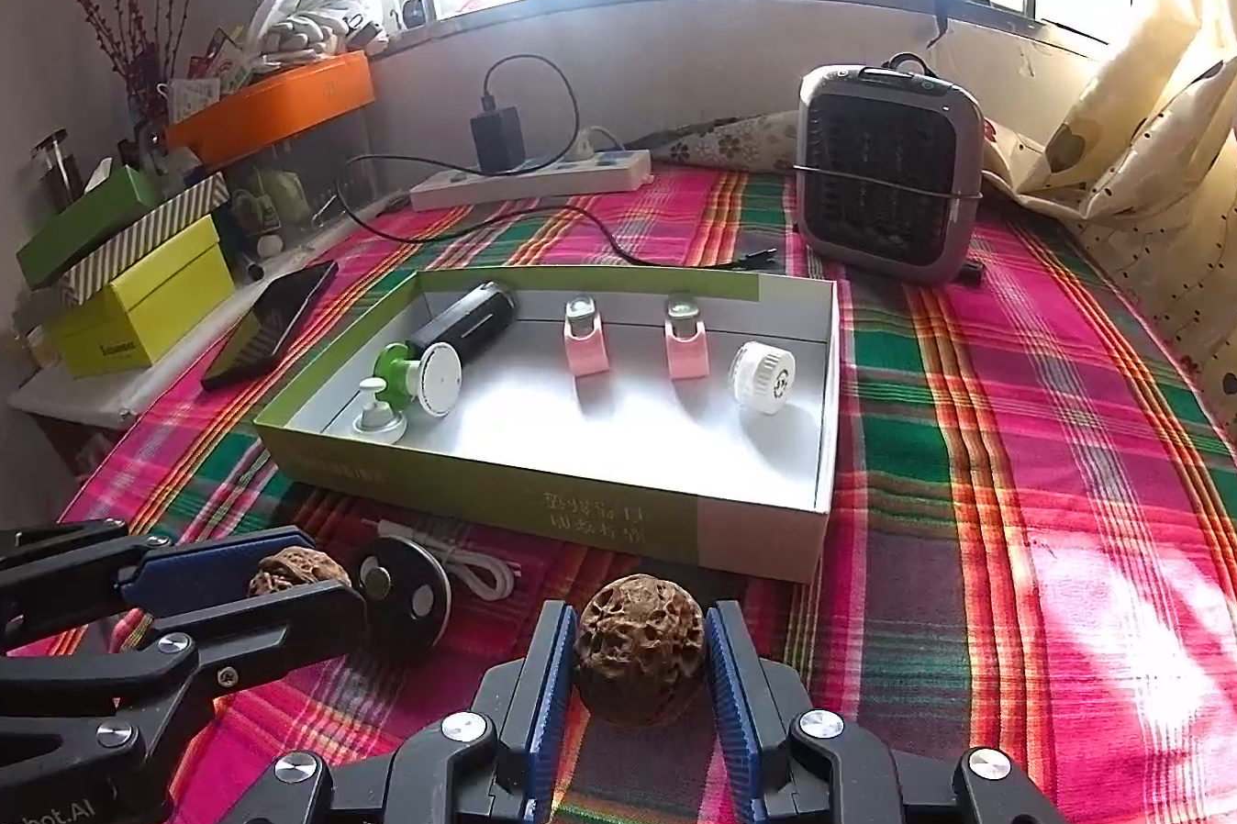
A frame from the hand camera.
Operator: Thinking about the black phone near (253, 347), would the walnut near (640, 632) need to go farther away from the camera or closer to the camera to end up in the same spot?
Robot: farther
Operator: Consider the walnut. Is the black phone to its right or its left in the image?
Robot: left
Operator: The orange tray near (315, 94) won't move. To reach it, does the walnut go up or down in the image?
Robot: up
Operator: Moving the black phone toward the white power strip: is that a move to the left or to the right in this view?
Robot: right
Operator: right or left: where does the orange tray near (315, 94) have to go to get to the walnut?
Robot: right
